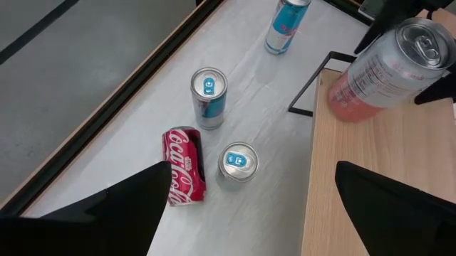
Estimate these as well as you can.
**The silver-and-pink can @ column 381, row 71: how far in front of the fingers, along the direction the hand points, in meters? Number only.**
0.123

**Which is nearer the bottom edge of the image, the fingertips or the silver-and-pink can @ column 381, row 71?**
the fingertips

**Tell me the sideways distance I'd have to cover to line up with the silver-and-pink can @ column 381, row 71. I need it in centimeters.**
right by 13.1

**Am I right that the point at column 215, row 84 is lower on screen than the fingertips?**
no

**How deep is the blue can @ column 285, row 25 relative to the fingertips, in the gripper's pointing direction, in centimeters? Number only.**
36.9

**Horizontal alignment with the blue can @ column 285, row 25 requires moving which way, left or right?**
right

